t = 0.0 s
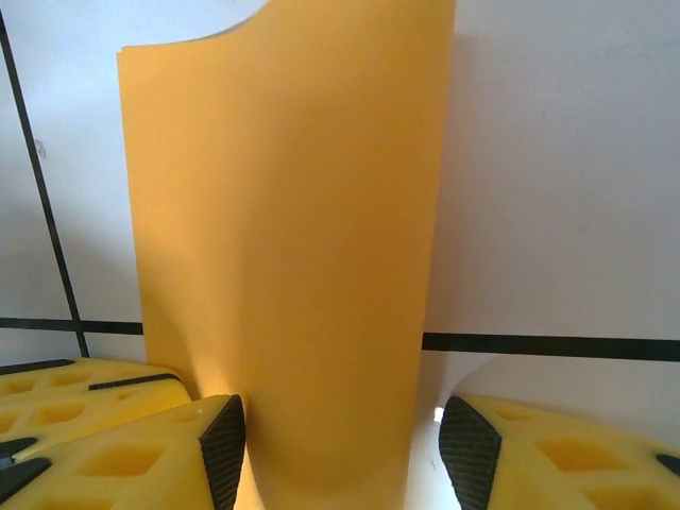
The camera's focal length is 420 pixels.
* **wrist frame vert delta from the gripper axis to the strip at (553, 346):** Up 22 mm.
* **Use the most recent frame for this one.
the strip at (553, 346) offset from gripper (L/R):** Right 39 mm.
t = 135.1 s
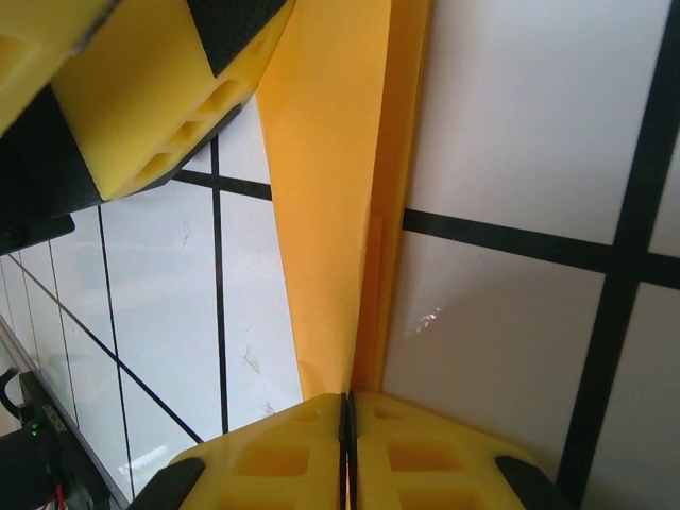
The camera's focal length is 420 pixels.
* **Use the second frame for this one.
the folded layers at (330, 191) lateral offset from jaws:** Left 4 mm.
